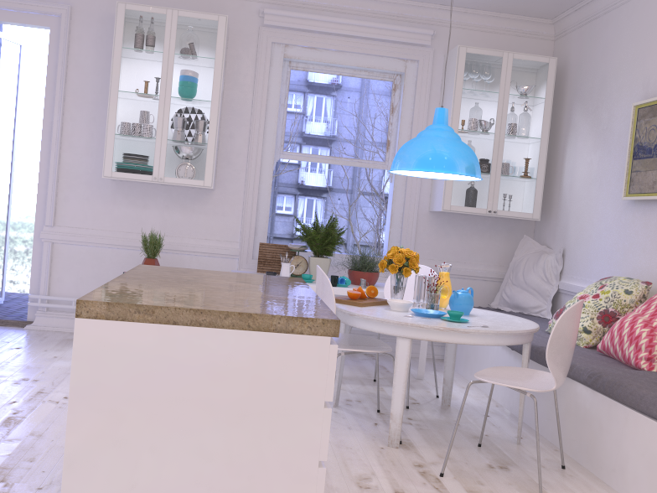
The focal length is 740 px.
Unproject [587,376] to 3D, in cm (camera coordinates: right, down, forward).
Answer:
(127, 64, 363)

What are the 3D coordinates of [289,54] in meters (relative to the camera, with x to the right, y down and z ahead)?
(-0.32, -1.57, 6.10)

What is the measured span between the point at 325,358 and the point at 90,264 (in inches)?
177

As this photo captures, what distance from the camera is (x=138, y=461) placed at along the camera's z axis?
6.08 feet

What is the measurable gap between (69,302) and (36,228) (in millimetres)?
644

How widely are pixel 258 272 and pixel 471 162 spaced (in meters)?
2.15

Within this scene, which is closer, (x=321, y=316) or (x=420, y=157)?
(x=321, y=316)

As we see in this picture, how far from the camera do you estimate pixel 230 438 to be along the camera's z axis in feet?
6.16

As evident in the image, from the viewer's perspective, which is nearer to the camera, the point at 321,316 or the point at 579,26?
the point at 321,316

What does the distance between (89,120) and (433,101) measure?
281 cm

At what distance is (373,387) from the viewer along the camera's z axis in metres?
4.95

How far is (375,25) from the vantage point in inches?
237

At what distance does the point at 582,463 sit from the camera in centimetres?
366

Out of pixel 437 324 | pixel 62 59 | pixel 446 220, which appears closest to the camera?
pixel 437 324

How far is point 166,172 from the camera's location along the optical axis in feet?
18.4

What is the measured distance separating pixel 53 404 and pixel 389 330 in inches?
70.3

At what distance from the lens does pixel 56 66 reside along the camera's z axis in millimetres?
5904

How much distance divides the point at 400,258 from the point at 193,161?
2105 millimetres

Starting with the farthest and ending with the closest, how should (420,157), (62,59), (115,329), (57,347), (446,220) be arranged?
1. (446,220)
2. (62,59)
3. (57,347)
4. (420,157)
5. (115,329)

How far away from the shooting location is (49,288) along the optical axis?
5.94 m

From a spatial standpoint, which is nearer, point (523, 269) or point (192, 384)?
point (192, 384)

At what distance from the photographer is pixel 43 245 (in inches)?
232

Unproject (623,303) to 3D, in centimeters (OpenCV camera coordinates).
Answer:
(172, 33, 433)
